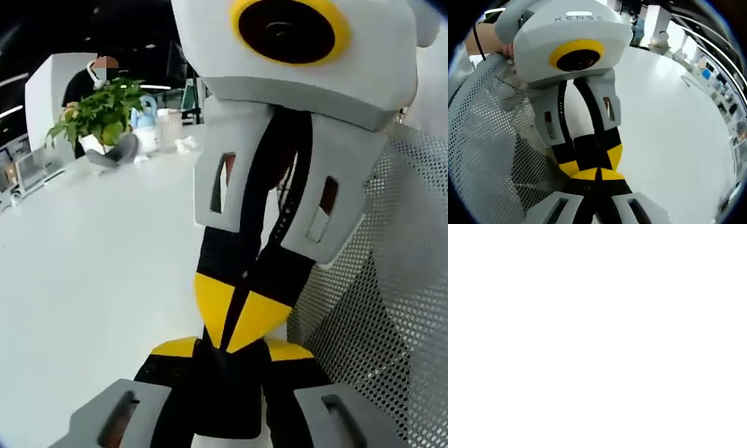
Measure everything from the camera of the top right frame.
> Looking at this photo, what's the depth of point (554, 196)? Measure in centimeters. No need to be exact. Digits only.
4
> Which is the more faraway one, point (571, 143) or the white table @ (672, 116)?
white table @ (672, 116)
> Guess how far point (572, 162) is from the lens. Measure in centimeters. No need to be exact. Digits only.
9
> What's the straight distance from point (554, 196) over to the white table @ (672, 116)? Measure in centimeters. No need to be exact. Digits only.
29
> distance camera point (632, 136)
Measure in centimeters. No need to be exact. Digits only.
17
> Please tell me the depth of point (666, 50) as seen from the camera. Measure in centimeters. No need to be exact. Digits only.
143
